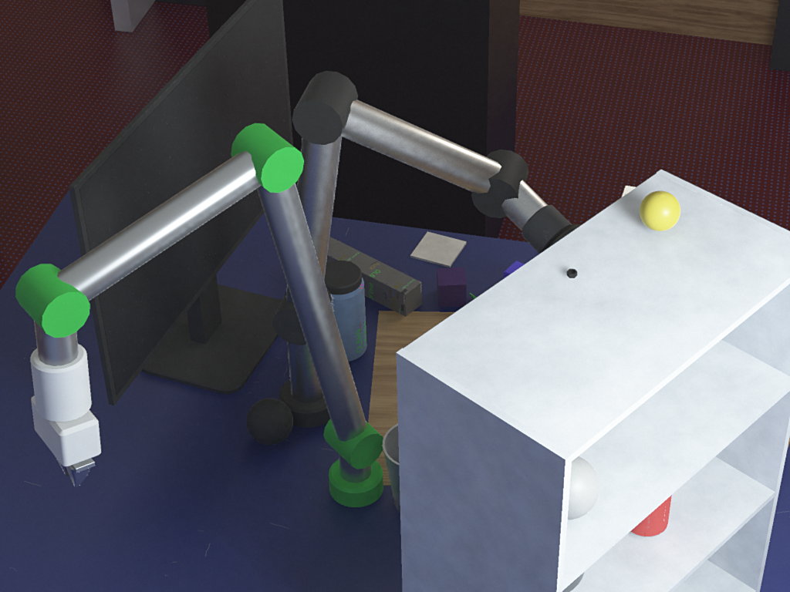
camera depth of the box at pixel (380,279) ... 2.43 metres
range to the ball at pixel (269,421) ... 2.18 metres
distance from the ball at pixel (269,421) to the tile at pixel (438,249) ... 0.51 metres
